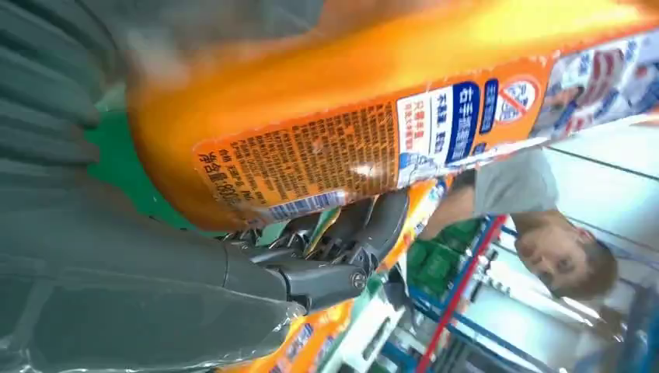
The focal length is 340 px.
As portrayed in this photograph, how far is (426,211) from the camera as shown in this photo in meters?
0.69

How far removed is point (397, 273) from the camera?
913 millimetres

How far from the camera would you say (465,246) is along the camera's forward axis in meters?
2.79

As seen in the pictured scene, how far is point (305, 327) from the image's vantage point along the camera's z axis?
1.444 feet
